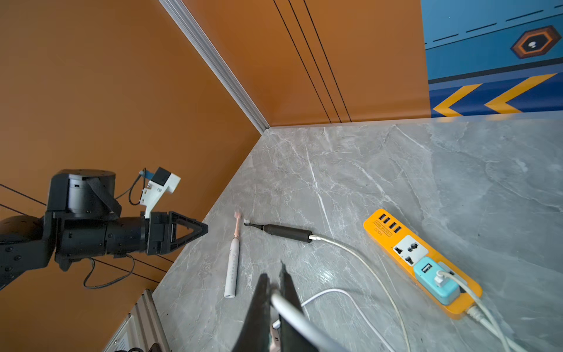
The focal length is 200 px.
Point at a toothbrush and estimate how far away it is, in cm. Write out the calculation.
Position in the image: (233, 252)
Edges: (229, 298), (238, 212)
Apparent size = √((238 - 229)² + (298 - 212)²) = 86 px
Real size ≈ 22.8 cm
Distance = focal length × real size / apparent size = 200 × 22.8 / 86 = 53.0 cm
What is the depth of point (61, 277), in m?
0.535
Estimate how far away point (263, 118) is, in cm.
87.6
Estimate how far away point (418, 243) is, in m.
0.300
